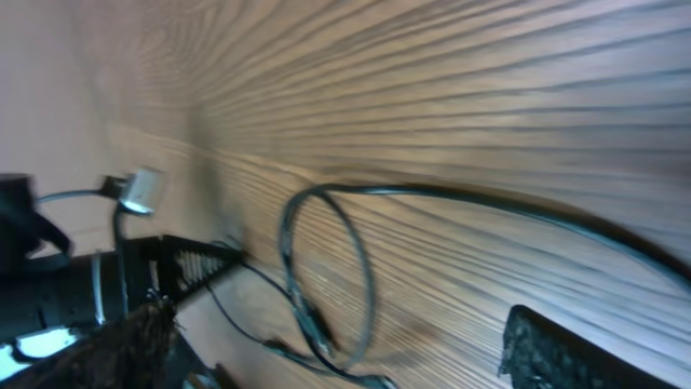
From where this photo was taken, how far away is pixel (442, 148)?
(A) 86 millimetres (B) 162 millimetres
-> B
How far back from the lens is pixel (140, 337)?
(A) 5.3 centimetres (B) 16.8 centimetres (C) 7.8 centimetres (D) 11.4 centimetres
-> C
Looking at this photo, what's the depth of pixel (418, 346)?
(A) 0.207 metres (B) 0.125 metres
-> A
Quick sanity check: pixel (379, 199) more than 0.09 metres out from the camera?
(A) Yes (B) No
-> A
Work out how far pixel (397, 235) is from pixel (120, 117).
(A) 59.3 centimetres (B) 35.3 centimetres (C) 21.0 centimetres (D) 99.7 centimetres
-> A
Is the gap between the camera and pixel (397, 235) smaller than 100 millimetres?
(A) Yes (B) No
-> B
